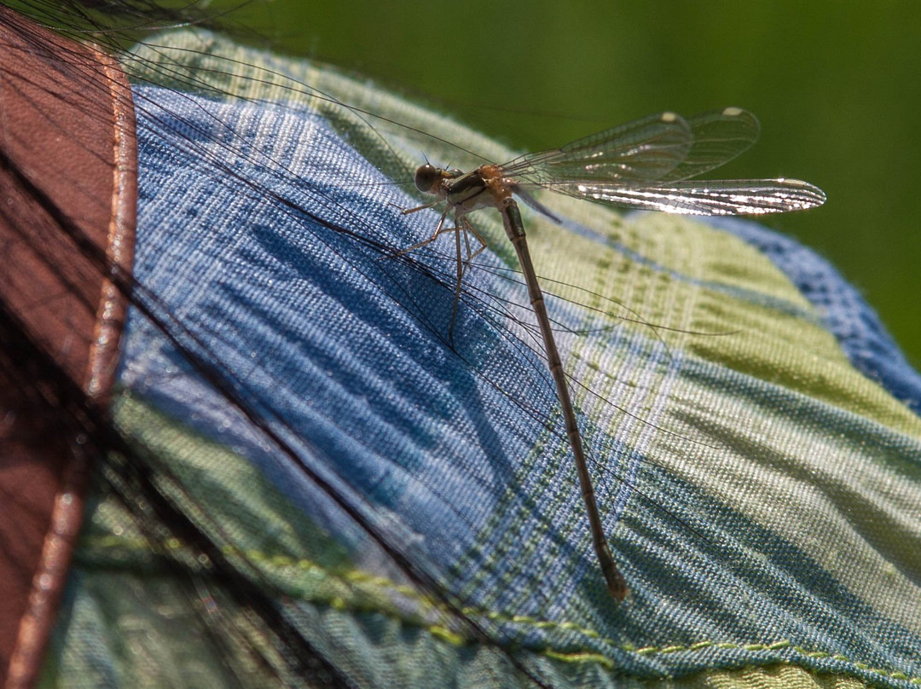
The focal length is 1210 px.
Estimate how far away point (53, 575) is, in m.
0.053
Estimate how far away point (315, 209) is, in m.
0.066
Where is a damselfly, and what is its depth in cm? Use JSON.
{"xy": [614, 182], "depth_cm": 9.0}
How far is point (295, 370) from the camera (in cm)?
6.0
